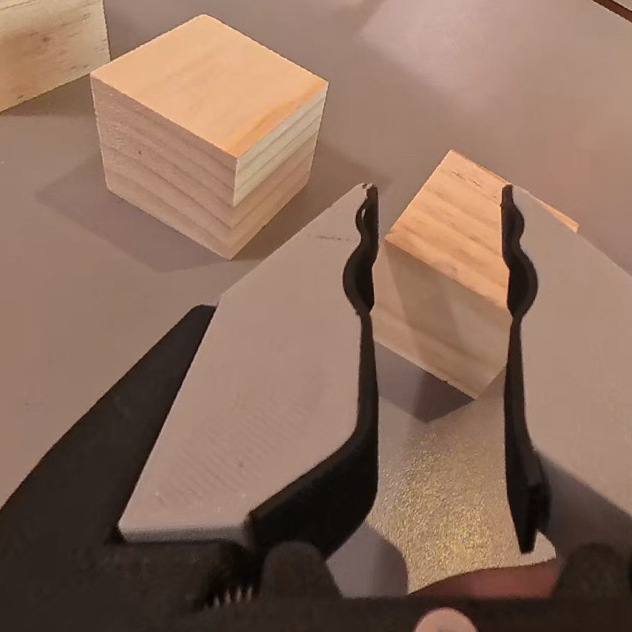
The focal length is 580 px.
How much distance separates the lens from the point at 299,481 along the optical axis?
0.235 ft

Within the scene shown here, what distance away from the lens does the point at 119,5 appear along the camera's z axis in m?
0.278

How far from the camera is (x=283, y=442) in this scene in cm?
7.7

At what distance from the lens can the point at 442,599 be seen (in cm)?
5.6

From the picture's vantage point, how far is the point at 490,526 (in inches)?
6.95
